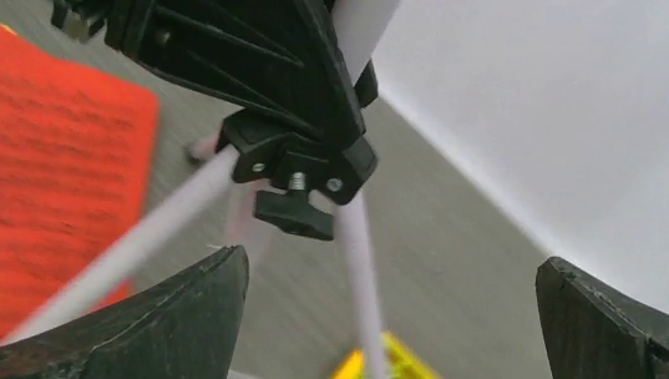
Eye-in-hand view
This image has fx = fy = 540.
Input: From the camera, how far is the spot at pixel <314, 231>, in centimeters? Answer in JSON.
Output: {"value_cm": 20.6}
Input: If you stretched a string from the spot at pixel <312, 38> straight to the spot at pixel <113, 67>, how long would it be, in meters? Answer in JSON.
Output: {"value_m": 0.449}
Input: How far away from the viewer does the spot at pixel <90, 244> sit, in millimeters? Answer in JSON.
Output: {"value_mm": 438}
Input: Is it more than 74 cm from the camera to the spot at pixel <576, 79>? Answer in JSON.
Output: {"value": false}
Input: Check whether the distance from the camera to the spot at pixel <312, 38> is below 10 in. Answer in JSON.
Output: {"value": true}
